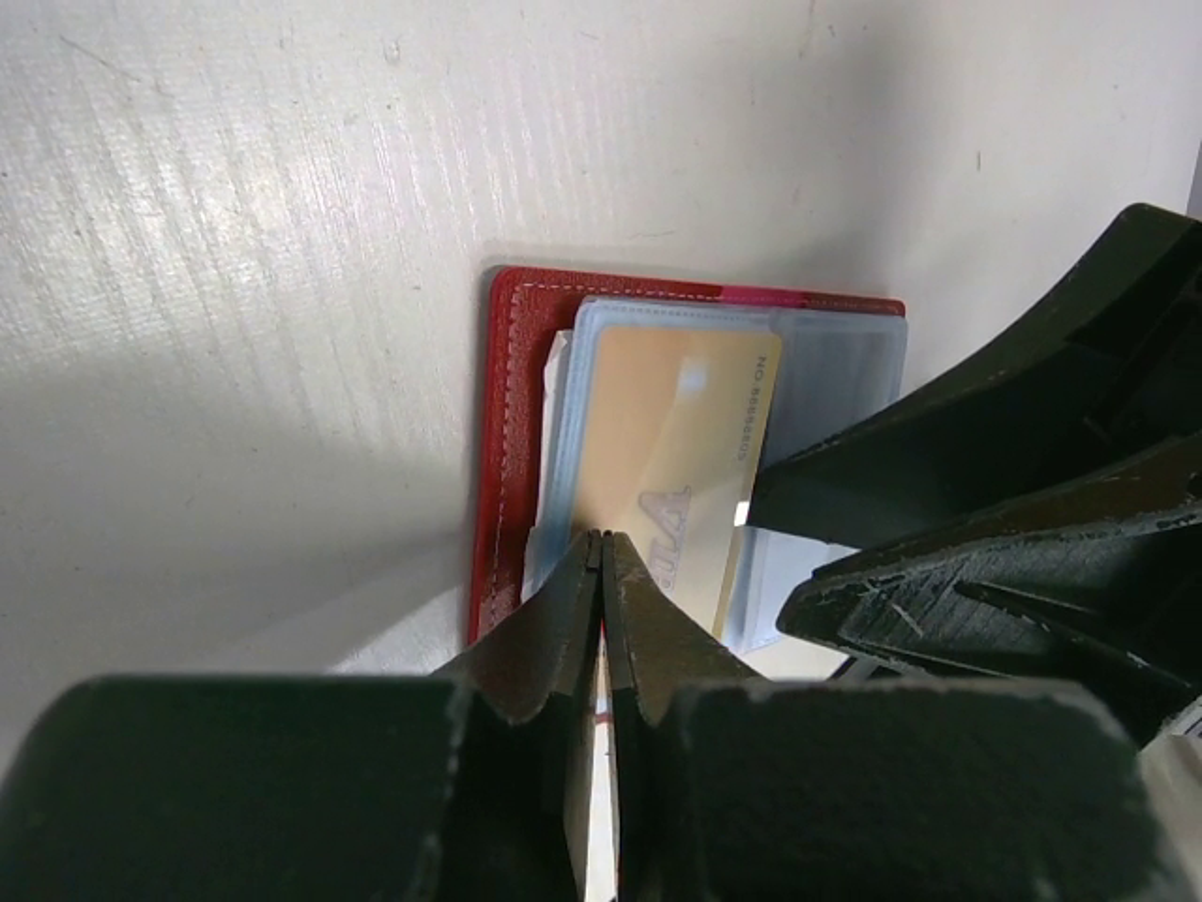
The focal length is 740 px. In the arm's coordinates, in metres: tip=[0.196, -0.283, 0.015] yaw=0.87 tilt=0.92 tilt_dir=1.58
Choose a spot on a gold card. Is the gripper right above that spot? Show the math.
Gold card: at (680, 461)
Where the gripper would land: (571, 536)
Error right in the image ~ 0.026 m
Error up in the image ~ 0.013 m
Image right, in the arm's axes = (cos(yaw), sin(yaw)) = (cos(0.87), sin(0.87)) = (0.645, 0.764)
Image up, in the arm's axes = (-sin(yaw), cos(yaw)) = (-0.764, 0.645)
Move = error right * image right + error up * image up = 0.026 * (0.645, 0.764) + 0.013 * (-0.764, 0.645) = (0.007, 0.028) m
New position = tip + move = (0.196, -0.283) + (0.007, 0.028) = (0.203, -0.255) m
Length of the move = sqrt(0.007**2 + 0.028**2) = 0.029 m
Lined up (within 0.02 m)? 0.029 >= 0.02, so no
